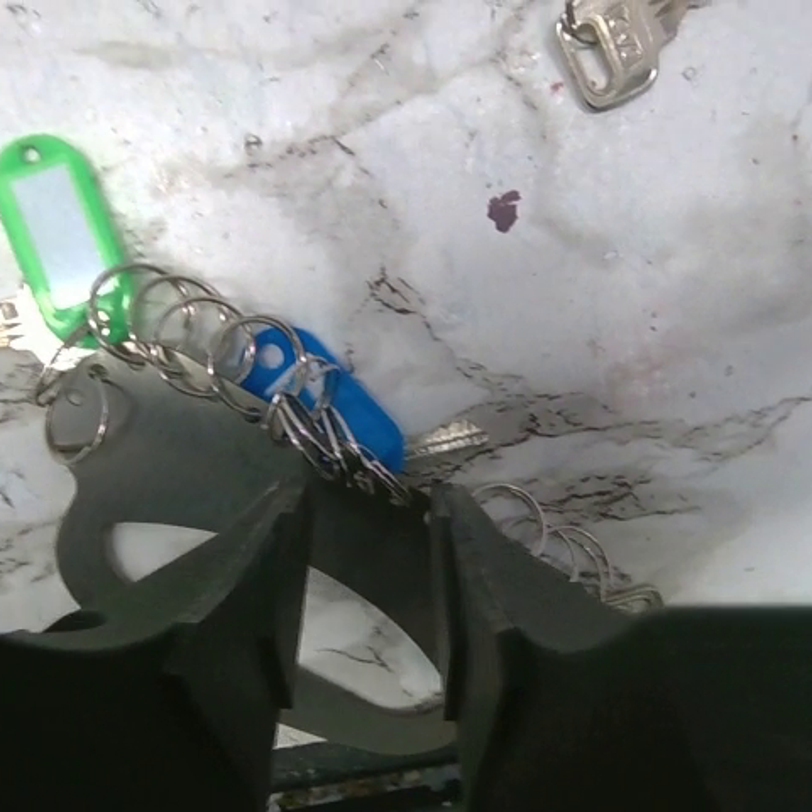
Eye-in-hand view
Starting at the blue key located at (x=339, y=401) and applying the offset to the green key located at (x=53, y=229) twice, on which side of the green key located at (x=53, y=229) do you land, right or left? Answer: Left
If a sideways scanning beam hits the green key located at (x=53, y=229) after the blue key located at (x=339, y=401), is it travelling toward the left or right? Answer: Left
